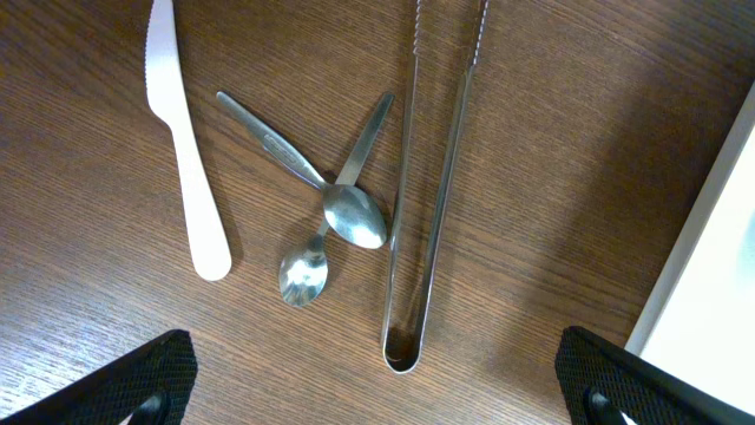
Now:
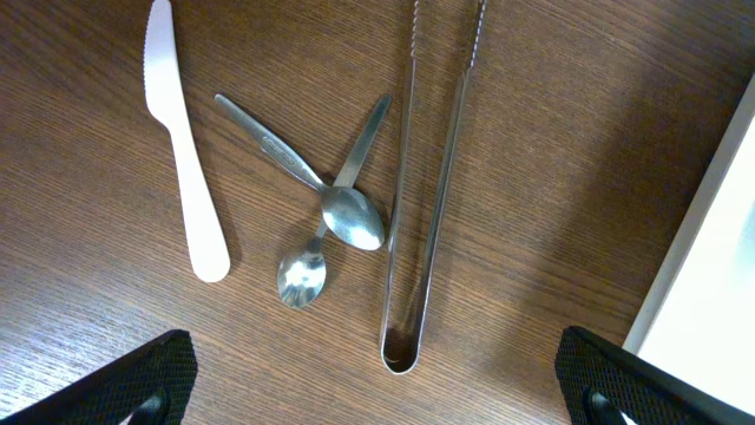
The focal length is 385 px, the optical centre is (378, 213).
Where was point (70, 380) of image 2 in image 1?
[71, 378]
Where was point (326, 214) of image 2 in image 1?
[328, 212]
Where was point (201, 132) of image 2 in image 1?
[202, 130]
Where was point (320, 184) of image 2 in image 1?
[321, 182]
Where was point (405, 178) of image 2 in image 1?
[407, 177]
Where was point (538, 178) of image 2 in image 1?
[541, 177]
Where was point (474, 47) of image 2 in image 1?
[477, 45]
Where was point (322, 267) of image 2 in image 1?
[324, 265]
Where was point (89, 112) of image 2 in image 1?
[90, 110]
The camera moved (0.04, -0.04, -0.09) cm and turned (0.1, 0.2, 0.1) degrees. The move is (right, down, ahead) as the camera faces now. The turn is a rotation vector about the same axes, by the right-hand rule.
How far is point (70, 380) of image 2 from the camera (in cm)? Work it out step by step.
In image 1: (71, 378)
Lens distortion: small
Without the rotation = (71, 378) rotated by (-0.1, -0.2, -0.1) degrees = (69, 380)
Disparity in x = 69 - 70 = -1 px, too small to triangulate
Depth by eye: about 22.3 cm
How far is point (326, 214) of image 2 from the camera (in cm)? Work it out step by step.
In image 1: (328, 212)
Lens distortion: small
Without the rotation = (328, 212) rotated by (-0.1, -0.2, -0.1) degrees = (327, 213)
Disparity in x = 327 - 326 = 1 px, too small to triangulate
Depth by eye: about 22.2 cm
